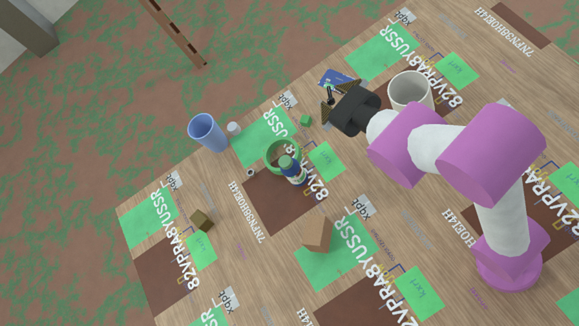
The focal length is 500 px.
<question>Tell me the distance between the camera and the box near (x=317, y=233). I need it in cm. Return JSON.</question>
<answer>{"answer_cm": 104}</answer>
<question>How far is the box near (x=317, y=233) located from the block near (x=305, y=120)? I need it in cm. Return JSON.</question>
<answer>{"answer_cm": 31}</answer>
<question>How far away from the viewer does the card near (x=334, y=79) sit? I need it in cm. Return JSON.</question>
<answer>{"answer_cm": 127}</answer>
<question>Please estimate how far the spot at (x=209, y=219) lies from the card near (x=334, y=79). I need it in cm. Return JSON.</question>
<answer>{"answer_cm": 47}</answer>
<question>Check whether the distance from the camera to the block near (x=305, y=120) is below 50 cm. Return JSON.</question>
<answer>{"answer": false}</answer>
